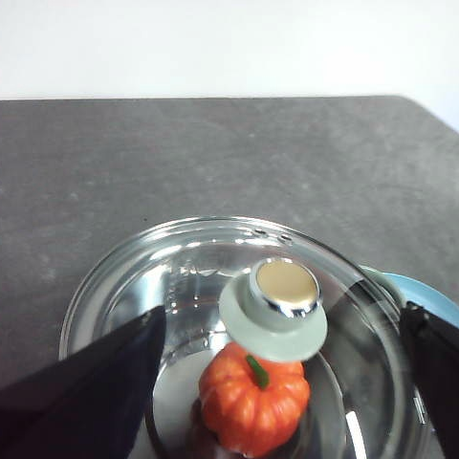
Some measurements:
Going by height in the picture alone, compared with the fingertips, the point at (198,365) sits lower.
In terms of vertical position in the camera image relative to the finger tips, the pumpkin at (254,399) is further down.
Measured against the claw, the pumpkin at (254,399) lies left.
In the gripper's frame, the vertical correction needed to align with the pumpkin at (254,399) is 14.3cm down.
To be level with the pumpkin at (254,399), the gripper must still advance 12.6cm.
